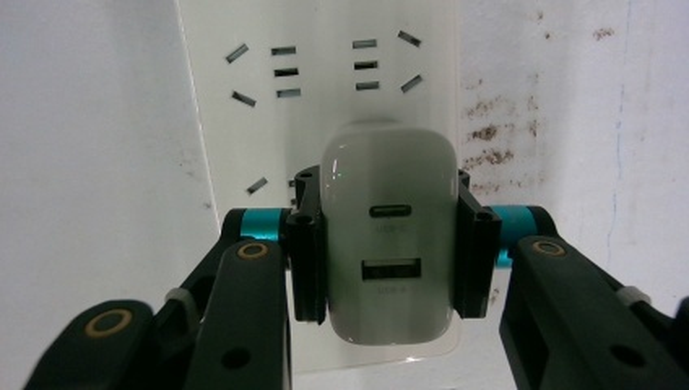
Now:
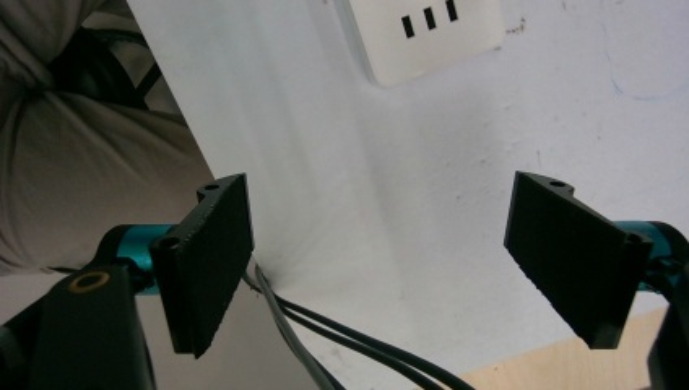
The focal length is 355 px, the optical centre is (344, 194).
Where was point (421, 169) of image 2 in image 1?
out of view
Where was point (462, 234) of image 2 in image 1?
out of view
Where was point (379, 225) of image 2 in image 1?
out of view
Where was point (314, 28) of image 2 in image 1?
[184, 237]
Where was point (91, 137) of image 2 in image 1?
out of view
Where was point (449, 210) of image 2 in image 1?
out of view
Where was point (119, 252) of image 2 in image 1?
on the gripper
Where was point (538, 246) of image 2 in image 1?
on the gripper
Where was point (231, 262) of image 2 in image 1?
on the gripper
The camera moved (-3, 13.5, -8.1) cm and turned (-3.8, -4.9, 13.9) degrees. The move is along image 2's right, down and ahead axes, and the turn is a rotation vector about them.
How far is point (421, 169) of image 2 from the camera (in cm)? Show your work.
Match in image 1: out of view, so can't triangulate
Depth ≈ 27.0 cm
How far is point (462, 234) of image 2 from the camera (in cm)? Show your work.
Match in image 1: out of view, so can't triangulate
Depth ≈ 28.7 cm
